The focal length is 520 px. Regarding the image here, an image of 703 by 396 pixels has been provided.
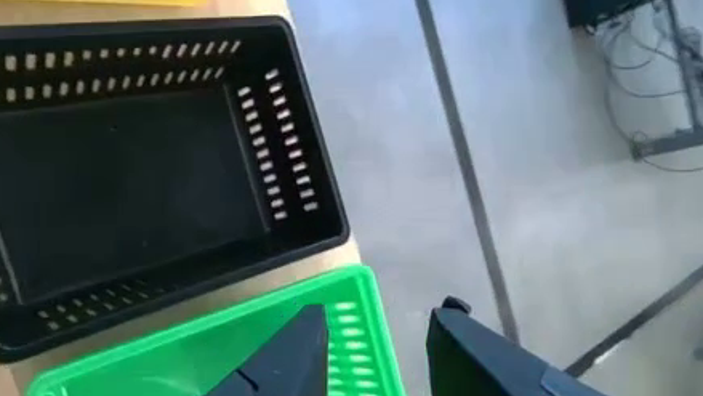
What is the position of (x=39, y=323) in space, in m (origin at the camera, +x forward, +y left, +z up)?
(0.186, 0.117, -0.047)

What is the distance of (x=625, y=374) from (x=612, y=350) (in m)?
0.145

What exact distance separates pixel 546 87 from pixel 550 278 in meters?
0.811

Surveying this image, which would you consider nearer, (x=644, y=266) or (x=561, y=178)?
(x=561, y=178)

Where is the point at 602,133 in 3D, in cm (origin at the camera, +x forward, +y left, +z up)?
(250.7, -117.5, 29.6)

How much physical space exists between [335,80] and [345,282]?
140.6 centimetres

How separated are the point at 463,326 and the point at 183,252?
0.194 metres

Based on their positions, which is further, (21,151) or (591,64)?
(591,64)

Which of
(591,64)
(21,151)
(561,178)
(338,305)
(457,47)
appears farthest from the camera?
(591,64)

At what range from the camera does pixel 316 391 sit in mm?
78

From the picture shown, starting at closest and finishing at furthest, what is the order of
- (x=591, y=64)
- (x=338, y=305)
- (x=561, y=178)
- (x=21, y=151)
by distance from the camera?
(x=21, y=151) → (x=338, y=305) → (x=561, y=178) → (x=591, y=64)

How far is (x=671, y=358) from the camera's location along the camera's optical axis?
2582 mm

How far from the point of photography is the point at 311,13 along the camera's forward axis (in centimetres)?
158.8

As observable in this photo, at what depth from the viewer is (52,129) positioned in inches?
9.09

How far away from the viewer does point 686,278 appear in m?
2.814

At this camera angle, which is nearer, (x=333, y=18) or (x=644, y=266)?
(x=333, y=18)

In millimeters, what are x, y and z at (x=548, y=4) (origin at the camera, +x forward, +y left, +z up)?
(2399, -870, 854)

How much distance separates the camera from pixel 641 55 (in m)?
2.722

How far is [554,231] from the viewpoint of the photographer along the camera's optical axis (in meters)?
2.158

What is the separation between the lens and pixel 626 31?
2.691 meters

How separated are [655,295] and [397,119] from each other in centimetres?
175.0

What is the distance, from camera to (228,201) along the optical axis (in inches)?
10.79

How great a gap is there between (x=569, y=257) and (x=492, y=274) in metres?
0.498
